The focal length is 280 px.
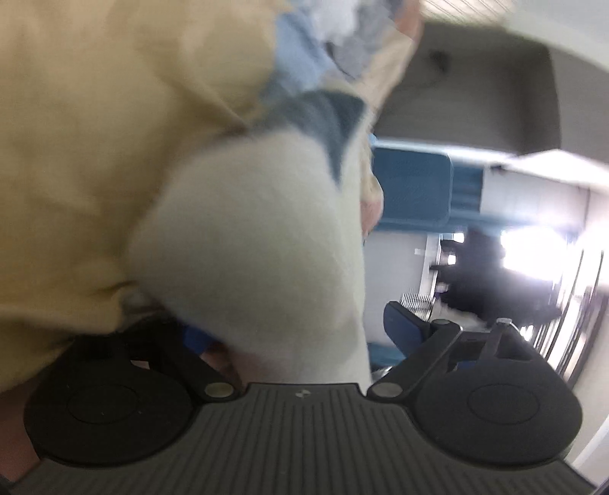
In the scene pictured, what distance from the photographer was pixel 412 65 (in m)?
1.101

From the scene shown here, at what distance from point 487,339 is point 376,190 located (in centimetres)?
54.5

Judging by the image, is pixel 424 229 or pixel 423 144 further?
pixel 424 229

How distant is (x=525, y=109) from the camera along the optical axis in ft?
3.097

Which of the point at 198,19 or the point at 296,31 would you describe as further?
the point at 296,31

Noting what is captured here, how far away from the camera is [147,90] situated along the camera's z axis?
0.084 m

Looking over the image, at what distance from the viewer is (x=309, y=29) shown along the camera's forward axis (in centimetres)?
23.1

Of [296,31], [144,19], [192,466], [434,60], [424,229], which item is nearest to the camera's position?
[192,466]

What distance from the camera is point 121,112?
0.253 feet

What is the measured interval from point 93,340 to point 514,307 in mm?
1531

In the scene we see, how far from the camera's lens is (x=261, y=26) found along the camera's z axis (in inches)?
6.00

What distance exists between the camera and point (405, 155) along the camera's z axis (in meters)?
1.256

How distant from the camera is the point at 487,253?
139.5 centimetres

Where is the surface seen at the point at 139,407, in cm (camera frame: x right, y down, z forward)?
(-3.7, 3.7, 4.9)

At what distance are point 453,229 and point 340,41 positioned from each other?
1.906m

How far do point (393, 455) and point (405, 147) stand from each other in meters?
1.392

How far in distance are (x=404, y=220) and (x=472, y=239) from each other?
61.7 cm

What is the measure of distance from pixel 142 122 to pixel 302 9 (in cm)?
22.0

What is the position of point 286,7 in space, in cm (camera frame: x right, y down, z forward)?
(-1.6, -19.3, 17.8)

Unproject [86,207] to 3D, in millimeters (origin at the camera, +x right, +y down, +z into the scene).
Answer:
(-71, -11, 72)

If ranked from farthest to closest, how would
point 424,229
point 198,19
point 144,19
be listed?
1. point 424,229
2. point 198,19
3. point 144,19

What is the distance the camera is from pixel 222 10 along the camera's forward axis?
10.9 centimetres
